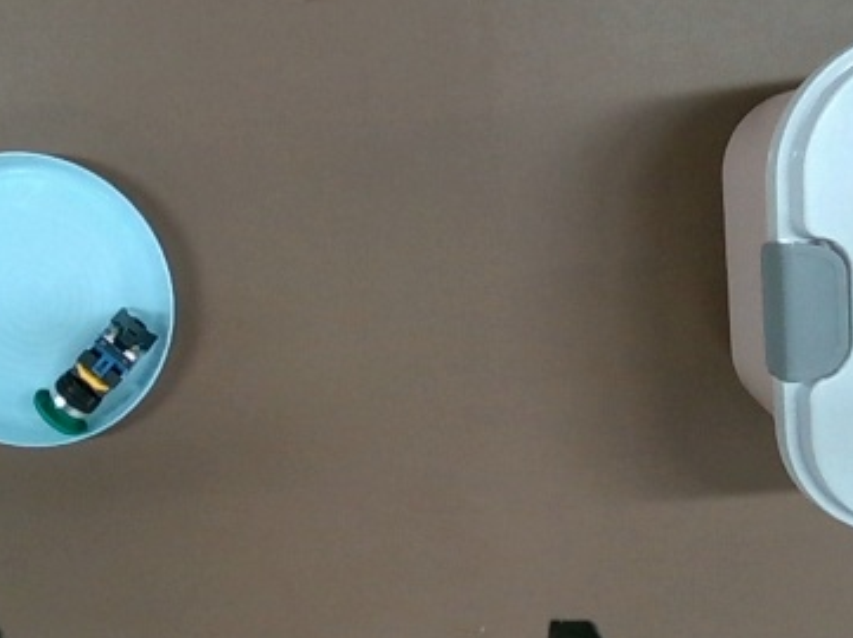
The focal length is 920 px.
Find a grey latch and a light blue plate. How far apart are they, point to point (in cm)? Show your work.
Grey latch: pixel (809, 296), depth ≈ 41.1 cm
Light blue plate: pixel (15, 254), depth ≈ 57.2 cm
Offset in the image plane ≈ 41.5 cm
Depth offset = 57.2 - 41.1 = 16.1 cm
Distance = √(offset in the image plane² + depth offset²) = √(41.5² + 16.1²) = 44.5 cm
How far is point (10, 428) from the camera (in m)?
0.580
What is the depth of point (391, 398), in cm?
58.3
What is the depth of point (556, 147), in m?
0.552
